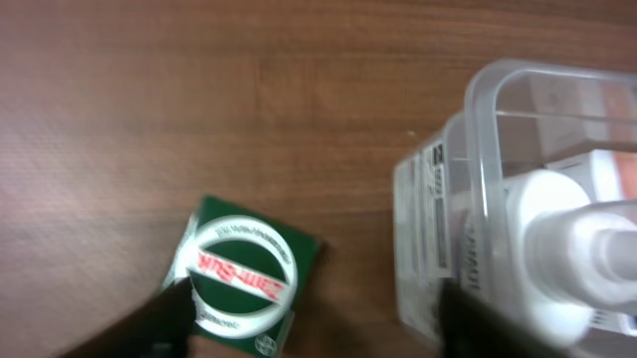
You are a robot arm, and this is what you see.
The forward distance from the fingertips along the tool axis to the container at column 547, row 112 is 7.5 cm.
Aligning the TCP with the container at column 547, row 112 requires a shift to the right.
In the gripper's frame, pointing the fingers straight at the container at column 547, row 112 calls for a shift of 10.6 cm to the right and 3.5 cm up.
